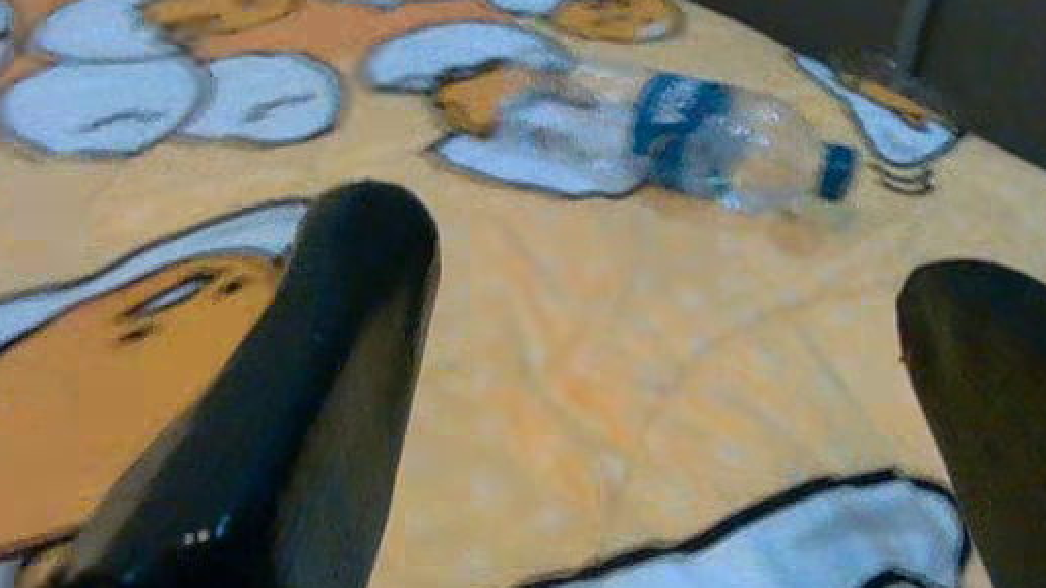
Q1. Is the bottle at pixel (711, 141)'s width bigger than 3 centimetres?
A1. yes

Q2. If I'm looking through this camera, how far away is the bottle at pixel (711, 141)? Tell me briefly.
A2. In this image, the depth of the bottle at pixel (711, 141) is roughly 43.2 centimetres.

